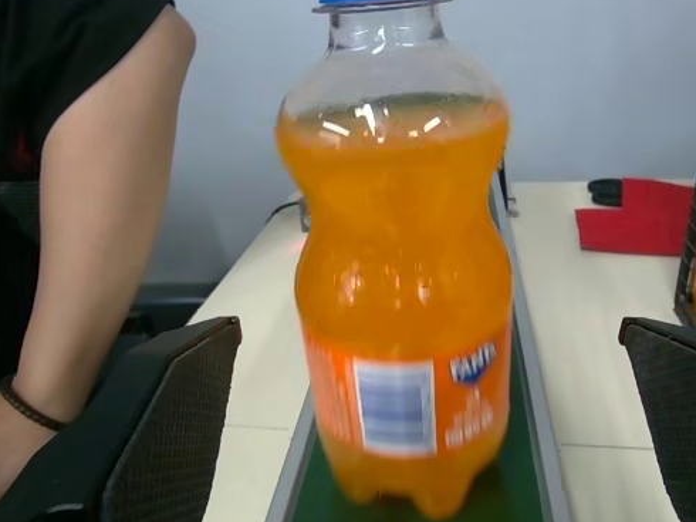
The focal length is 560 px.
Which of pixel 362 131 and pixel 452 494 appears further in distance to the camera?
pixel 452 494

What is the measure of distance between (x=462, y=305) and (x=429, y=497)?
0.203ft

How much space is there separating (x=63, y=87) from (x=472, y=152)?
35.7 cm

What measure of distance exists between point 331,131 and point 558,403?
23.6cm

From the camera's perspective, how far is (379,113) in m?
0.134

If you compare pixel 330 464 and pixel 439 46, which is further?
pixel 330 464

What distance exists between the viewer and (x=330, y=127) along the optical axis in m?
0.137

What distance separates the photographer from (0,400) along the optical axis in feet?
1.335

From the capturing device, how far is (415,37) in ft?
0.457

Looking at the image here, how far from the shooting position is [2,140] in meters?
0.405

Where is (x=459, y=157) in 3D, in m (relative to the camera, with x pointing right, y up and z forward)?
(0.027, 0.025, 0.138)

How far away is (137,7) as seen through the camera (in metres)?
0.413

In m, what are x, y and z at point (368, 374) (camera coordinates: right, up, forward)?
(0.006, -0.032, 0.155)

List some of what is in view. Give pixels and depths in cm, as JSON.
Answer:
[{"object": "bottle", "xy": [401, 302], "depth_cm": 14.9}]

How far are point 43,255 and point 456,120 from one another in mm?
379

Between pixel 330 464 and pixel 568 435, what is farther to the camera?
pixel 568 435

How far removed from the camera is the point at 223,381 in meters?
0.094

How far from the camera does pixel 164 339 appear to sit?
0.286 feet
